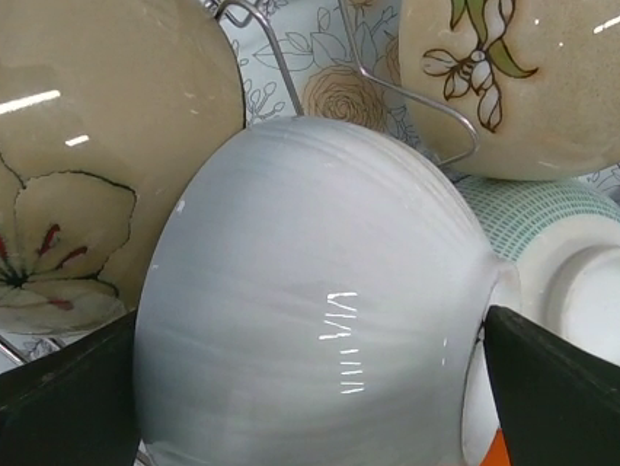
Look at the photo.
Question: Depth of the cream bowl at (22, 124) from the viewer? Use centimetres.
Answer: about 11.3 cm

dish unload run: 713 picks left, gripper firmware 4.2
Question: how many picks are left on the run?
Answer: 713 picks

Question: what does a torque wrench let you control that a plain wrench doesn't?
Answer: how tightly the fastener is turned

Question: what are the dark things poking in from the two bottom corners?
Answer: black gripper fingers

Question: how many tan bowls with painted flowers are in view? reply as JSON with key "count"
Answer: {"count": 2}

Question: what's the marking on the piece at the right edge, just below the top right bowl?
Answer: It has a band of small teal-green dashes in a grid on white.

